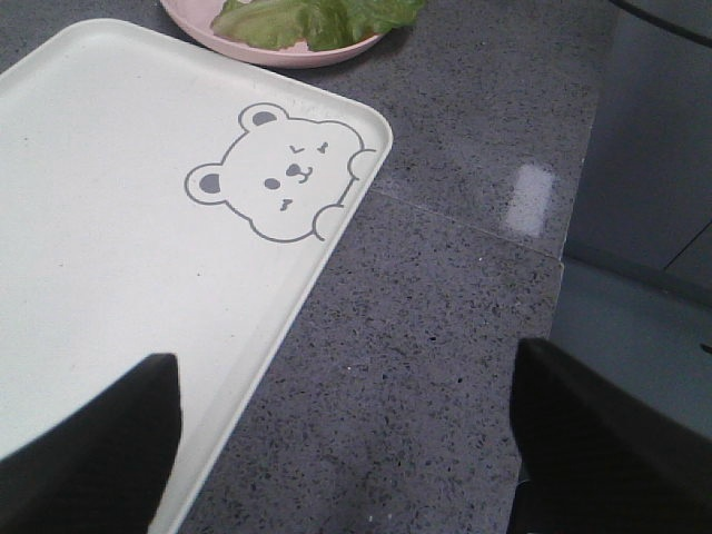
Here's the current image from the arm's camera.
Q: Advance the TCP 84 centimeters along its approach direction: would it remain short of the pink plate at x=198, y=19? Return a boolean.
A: false
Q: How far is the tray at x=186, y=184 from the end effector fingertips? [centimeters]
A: 26.3 centimeters
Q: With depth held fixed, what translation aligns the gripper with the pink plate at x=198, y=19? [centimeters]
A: left: 11.0 centimeters, then up: 7.6 centimeters
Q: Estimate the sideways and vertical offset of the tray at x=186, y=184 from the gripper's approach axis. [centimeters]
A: left: 9.6 centimeters, then down: 2.3 centimeters
